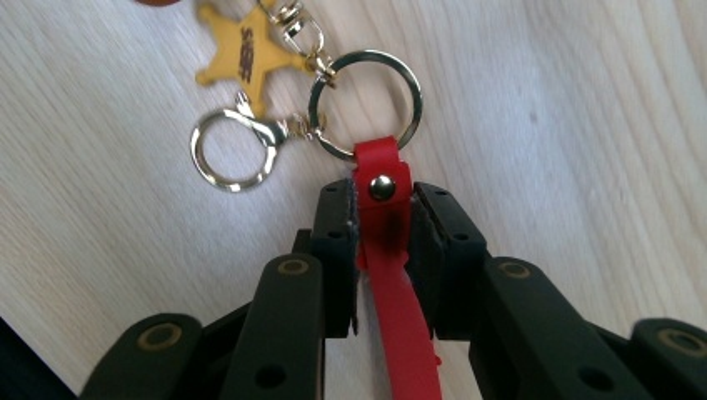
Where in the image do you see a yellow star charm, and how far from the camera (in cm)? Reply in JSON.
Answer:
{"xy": [237, 59], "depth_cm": 9.8}

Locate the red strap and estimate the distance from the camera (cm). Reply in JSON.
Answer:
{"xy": [384, 219], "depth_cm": 9.4}

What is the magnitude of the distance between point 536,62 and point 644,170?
0.052m

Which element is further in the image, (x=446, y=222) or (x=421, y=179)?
(x=421, y=179)

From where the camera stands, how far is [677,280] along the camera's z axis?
0.129m

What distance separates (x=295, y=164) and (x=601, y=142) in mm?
94

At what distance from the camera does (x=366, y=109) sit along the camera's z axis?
10.5 cm

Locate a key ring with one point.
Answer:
(364,104)

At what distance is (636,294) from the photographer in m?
0.130

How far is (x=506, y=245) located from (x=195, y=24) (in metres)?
0.115

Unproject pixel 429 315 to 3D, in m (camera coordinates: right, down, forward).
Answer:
(0.017, 0.026, 0.082)

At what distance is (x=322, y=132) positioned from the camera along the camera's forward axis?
10.6 cm

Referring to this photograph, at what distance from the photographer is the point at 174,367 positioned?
0.166 ft

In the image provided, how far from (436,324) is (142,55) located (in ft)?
0.337

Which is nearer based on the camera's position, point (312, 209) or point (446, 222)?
point (446, 222)

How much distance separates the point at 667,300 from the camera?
0.132 meters

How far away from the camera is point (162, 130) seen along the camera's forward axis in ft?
0.345

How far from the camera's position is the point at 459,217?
0.265ft

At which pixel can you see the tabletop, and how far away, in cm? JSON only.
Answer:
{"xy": [566, 125], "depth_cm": 10.9}

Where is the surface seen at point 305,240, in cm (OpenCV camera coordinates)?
(-1.1, 0.9, 8.3)
